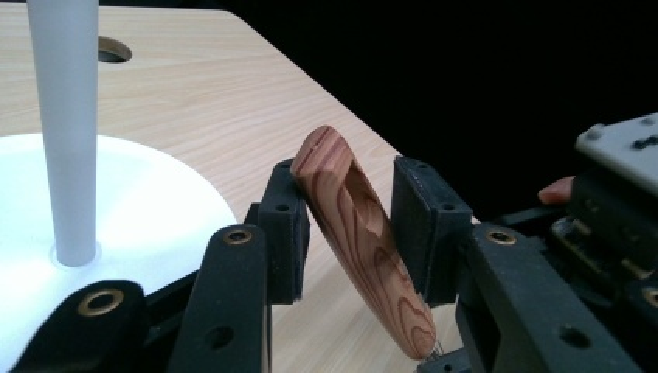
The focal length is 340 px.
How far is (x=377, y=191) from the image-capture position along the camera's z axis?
0.401m

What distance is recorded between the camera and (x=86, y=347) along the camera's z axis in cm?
5.0

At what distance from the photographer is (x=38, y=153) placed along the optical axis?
0.233 m

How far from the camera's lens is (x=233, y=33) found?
1.669 ft

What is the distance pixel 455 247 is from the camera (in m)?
0.082

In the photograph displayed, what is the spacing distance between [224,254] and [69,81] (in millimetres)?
109

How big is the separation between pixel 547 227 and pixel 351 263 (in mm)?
141

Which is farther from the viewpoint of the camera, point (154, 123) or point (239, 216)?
point (154, 123)

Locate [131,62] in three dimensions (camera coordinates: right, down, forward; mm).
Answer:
(-212, -132, 358)

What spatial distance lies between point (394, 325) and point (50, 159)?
163mm

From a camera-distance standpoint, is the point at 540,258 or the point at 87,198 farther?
the point at 87,198

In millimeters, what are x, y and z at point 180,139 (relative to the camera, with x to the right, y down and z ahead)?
(-140, -45, 317)

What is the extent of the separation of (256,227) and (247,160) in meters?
0.269

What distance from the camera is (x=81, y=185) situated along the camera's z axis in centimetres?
16.2

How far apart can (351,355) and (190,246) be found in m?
0.142

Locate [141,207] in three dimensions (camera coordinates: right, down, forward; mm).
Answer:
(-135, 15, 241)

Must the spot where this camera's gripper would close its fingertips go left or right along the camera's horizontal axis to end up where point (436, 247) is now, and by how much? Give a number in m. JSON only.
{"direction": "right", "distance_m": 0.017}

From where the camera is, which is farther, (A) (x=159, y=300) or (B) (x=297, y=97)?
(B) (x=297, y=97)

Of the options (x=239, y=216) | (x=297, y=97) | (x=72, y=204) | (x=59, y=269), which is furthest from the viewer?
(x=297, y=97)

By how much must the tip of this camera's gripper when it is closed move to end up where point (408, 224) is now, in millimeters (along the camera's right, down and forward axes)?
(13, 3, -18)

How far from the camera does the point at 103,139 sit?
263 mm

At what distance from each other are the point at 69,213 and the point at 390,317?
0.545 feet

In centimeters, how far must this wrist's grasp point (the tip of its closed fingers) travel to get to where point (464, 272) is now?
4.3

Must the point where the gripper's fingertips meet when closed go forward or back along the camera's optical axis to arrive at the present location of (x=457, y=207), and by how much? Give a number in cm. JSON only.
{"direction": "back", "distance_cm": 3.1}

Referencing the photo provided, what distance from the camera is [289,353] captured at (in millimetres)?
231

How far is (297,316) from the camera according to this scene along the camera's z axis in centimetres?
25.2

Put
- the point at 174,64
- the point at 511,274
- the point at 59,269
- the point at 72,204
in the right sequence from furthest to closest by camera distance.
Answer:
the point at 174,64, the point at 59,269, the point at 72,204, the point at 511,274
